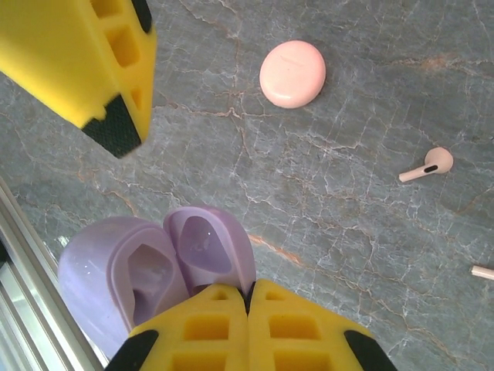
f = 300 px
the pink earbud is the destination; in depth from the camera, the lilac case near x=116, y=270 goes farther
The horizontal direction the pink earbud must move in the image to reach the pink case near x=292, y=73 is left.
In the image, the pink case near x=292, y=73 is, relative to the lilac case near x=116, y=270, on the right.
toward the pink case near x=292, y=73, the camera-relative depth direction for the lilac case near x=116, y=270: farther
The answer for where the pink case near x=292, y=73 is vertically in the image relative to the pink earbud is up.
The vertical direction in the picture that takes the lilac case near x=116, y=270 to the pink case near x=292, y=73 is up.
